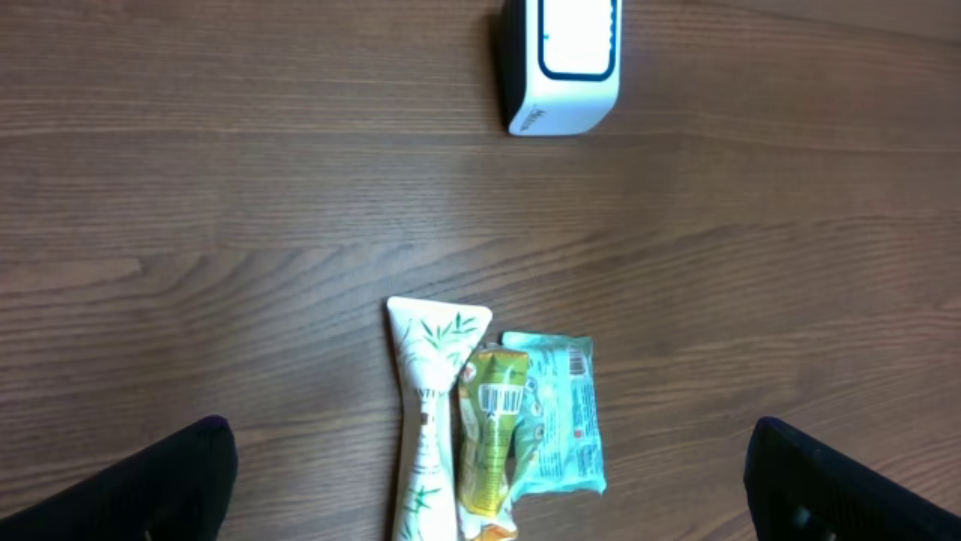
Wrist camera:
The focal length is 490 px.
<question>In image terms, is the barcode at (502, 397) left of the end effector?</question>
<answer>no</answer>
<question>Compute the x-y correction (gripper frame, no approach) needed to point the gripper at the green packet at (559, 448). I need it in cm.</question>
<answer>To line the gripper up with the green packet at (559, 448) in its own frame, it should move 5.9 centimetres to the right and 21.2 centimetres down.</answer>
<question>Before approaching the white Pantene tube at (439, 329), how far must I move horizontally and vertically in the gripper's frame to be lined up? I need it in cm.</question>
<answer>It's 3.2 centimetres to the left and 12.7 centimetres down in the gripper's frame.</answer>
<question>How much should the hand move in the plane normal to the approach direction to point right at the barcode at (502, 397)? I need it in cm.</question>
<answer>The alignment correction needed for the barcode at (502, 397) in the end effector's frame is 1.4 centimetres to the right and 15.8 centimetres down.</answer>
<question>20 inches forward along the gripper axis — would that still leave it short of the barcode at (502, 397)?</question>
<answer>no</answer>
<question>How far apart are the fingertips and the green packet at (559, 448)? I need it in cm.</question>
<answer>It's 30.0 centimetres.</answer>
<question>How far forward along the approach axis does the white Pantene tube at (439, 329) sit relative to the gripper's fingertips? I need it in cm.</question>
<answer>Approximately 23.8 centimetres.</answer>
